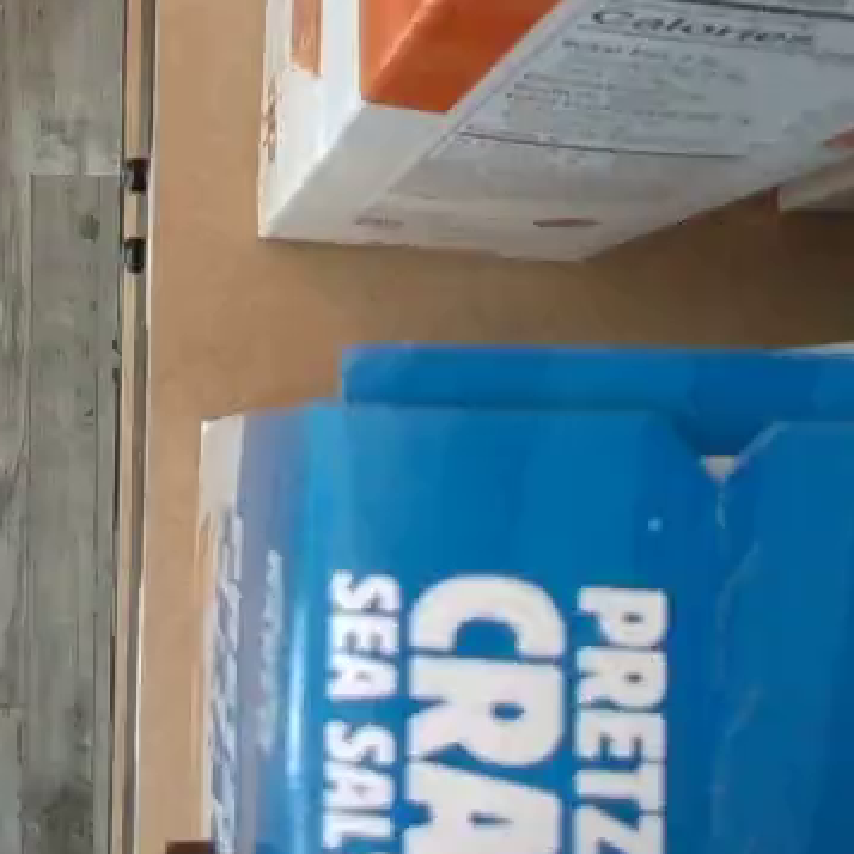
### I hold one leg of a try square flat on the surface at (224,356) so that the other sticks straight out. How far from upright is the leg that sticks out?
approximately 0°

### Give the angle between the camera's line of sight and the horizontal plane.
approximately 80°

